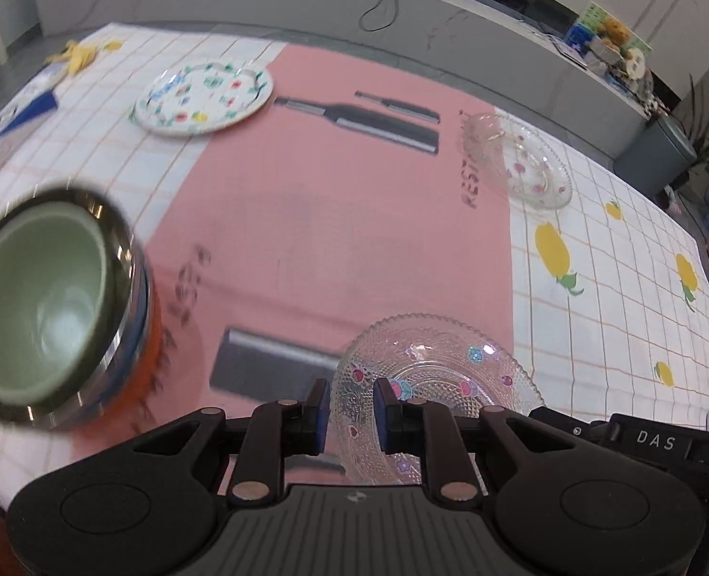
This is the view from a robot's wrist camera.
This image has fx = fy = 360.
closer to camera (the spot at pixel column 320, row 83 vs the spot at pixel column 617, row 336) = the spot at pixel column 617, row 336
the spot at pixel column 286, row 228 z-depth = 26.5 cm
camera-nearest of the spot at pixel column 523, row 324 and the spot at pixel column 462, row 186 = the spot at pixel column 523, row 324
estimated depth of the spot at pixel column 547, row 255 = 31.6 cm
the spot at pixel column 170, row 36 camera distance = 37.3 cm
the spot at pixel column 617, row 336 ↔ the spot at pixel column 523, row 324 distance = 13.8 cm
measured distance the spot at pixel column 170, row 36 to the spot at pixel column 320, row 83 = 27.0 cm
